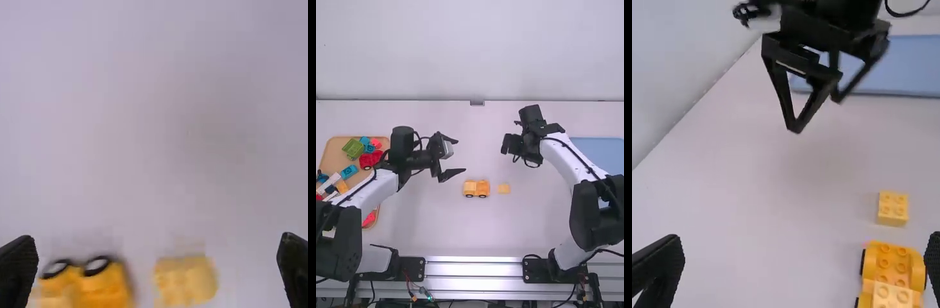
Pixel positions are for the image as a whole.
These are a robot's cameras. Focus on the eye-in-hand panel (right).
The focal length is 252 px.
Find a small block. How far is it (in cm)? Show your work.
Position in the image: (893, 209)
Endpoints: (892, 226), (894, 192)
Size in the image = sqrt((894 - 892)^2 + (226 - 192)^2) = 34 px
Real size ≈ 4.1 cm
Depth = focal length * real size / size in the image = 252 * 4.1 / 34 = 30.4 cm
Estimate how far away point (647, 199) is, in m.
0.379
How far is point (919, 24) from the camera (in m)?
0.734
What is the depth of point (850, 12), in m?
0.192
